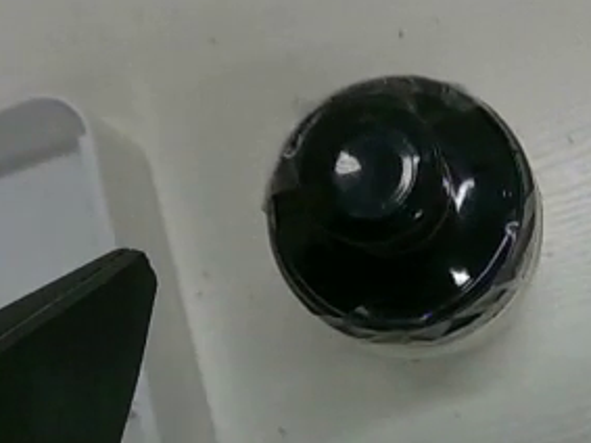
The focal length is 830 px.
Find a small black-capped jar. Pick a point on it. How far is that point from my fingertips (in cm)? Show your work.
Where the fingertips would meet: at (375, 264), depth ~ 14.9 cm
Small black-capped jar: at (406, 224), depth ~ 14.0 cm
Forward = object depth - fingertip depth = 14.0 - 14.9 = -0.9 cm
Right of the fingertips ~ 0.6 cm
Down from the fingertips ~ -0.8 cm
Distance = sqrt(forward**2 + right**2 + down**2) = sqrt((-0.9)**2 + 0.6**2 + (-0.8)**2) = 1.3 cm
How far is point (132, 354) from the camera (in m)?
0.139
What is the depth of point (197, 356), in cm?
27.7
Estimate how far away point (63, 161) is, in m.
0.296
